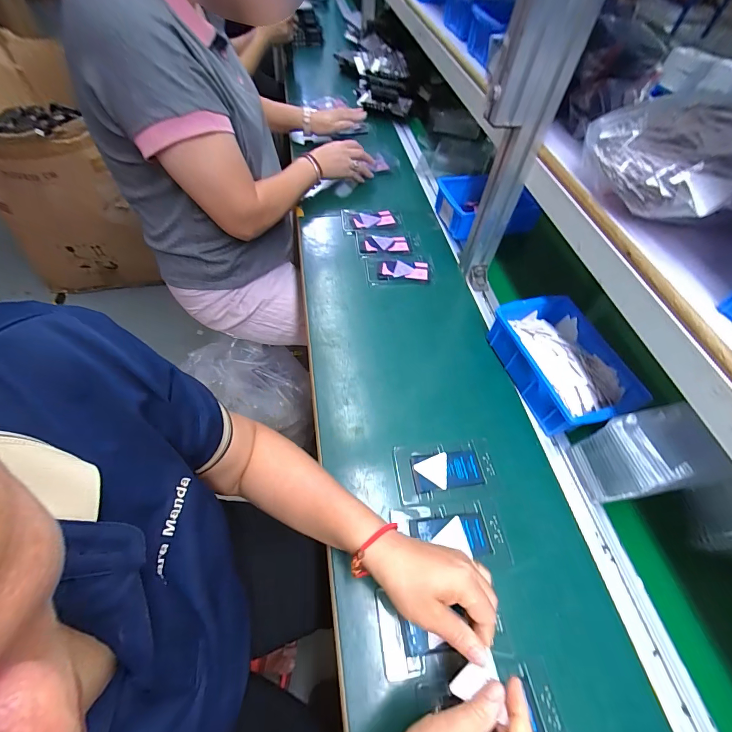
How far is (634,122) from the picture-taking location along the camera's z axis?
37.3cm

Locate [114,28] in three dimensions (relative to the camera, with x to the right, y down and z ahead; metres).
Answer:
(-0.309, -0.415, 0.432)

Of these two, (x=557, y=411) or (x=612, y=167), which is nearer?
(x=612, y=167)

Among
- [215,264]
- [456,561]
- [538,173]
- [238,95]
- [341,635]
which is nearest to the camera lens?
[456,561]

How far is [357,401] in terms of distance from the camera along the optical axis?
1.651ft

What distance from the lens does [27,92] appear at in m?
1.444

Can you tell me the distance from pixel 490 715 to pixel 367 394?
343 millimetres

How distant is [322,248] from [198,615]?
0.593m

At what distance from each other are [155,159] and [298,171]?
260 mm

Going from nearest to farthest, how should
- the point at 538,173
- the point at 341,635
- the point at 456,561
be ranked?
the point at 456,561, the point at 341,635, the point at 538,173

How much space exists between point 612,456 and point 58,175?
1525mm

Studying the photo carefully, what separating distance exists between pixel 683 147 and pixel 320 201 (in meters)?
0.658

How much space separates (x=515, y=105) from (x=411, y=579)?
54.7 cm

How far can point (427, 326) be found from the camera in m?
0.599

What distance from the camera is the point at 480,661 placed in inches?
11.32

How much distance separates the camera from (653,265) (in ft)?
1.138

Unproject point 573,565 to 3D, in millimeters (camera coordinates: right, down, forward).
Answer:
(236, 227, 401)

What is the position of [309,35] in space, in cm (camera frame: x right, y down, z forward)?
(-22.3, -131.2, 139.3)

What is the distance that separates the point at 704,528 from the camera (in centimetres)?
39.8

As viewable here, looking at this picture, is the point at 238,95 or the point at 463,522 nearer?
the point at 463,522

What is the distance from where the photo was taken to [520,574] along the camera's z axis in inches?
15.20

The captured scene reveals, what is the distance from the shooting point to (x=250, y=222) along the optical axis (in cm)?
63.2

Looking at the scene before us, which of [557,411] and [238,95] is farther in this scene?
[238,95]
